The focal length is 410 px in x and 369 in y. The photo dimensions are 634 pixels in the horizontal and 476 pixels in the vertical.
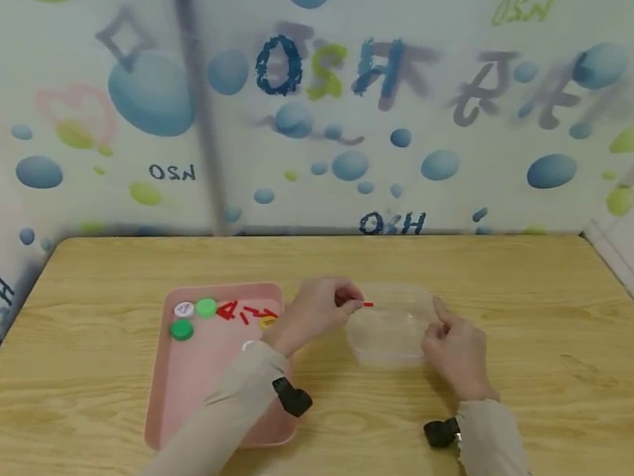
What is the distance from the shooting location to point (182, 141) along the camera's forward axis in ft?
2.028

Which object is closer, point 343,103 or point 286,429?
point 286,429

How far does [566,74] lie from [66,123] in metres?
0.718

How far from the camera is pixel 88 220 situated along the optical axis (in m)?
0.715

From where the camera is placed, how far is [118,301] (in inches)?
25.26

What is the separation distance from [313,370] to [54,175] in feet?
1.795

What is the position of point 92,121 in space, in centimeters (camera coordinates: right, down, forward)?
(-33.5, -19.3, 59.0)

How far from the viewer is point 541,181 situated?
71.7 centimetres

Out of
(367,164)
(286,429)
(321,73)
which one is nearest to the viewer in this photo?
(286,429)

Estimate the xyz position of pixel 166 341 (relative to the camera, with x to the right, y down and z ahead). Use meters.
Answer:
(-0.222, 0.170, 0.572)

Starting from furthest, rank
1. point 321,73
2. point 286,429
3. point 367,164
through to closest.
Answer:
point 367,164 → point 321,73 → point 286,429

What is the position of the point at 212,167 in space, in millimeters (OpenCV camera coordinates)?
(-172, -128, 662)

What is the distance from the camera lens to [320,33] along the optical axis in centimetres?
55.1

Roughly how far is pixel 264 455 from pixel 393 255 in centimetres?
43.7

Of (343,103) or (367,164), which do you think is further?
(367,164)

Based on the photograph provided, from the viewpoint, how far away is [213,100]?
578 millimetres

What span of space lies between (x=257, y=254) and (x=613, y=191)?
0.620 metres

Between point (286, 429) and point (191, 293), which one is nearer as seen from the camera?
point (286, 429)

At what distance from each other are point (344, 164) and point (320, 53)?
0.195m

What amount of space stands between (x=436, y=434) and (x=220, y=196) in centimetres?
52.3

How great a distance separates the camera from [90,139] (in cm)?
61.3

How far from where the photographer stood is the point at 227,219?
751 millimetres

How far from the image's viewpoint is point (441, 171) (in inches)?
27.68
